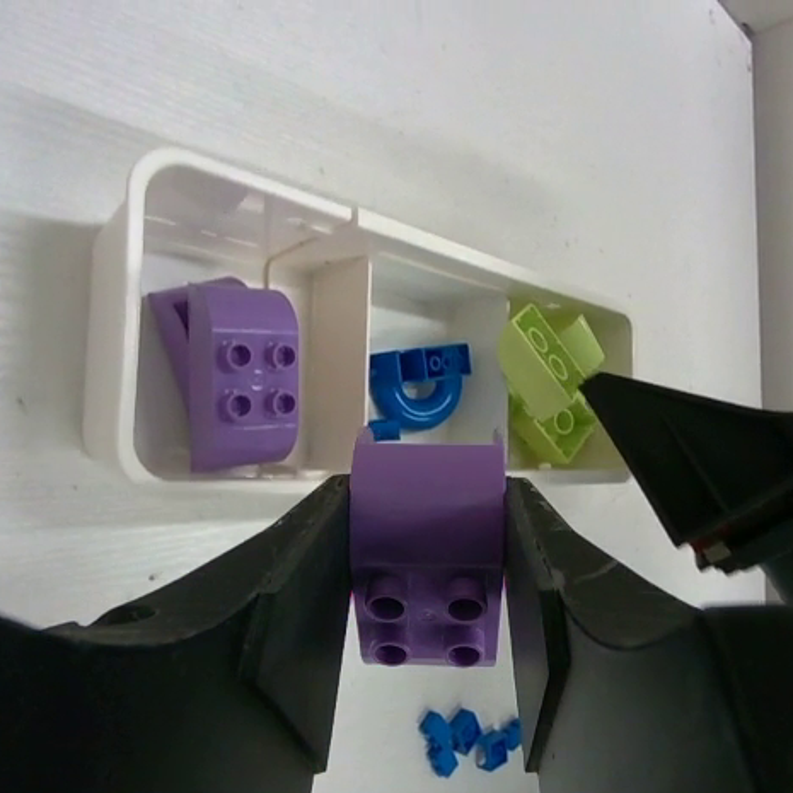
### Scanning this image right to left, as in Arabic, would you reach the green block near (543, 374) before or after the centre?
before

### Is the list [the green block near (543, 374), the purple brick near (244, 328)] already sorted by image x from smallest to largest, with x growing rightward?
no

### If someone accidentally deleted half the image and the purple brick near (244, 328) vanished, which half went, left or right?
left

